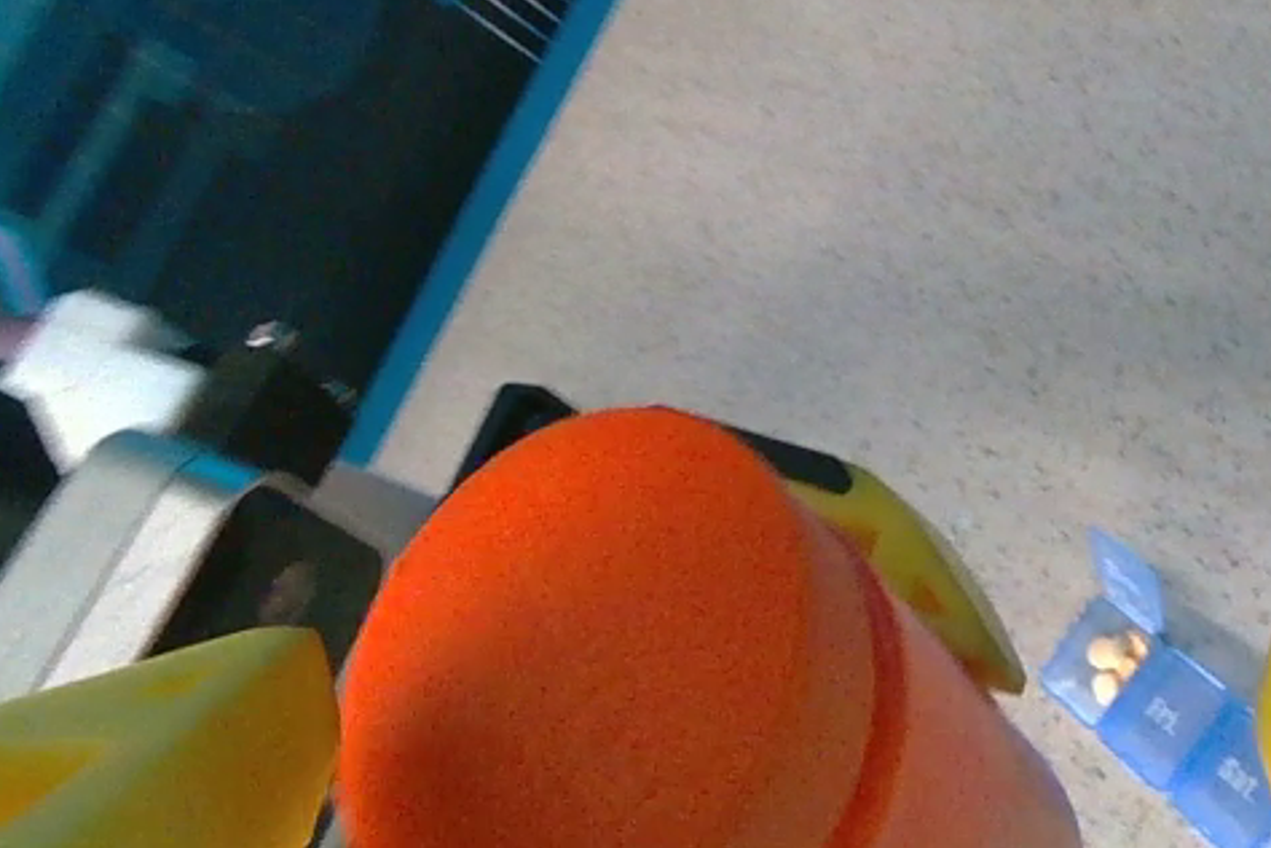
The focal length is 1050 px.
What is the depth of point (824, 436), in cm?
50.1
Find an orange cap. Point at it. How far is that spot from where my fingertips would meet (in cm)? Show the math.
Where the fingertips would meet: at (794, 680), depth ≈ 9.3 cm
Orange cap: at (610, 696), depth ≈ 8.3 cm
Forward = object depth - fingertip depth = 8.3 - 9.3 = -1.0 cm
Right of the fingertips ≈ -1.5 cm
Down from the fingertips ≈ -0.2 cm
Total distance = sqrt(forward^2 + right^2 + down^2) = sqrt((-1.0)^2 + (-1.5)^2 + (-0.2)^2) = 1.8 cm
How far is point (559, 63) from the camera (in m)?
0.827
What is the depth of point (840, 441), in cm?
49.4
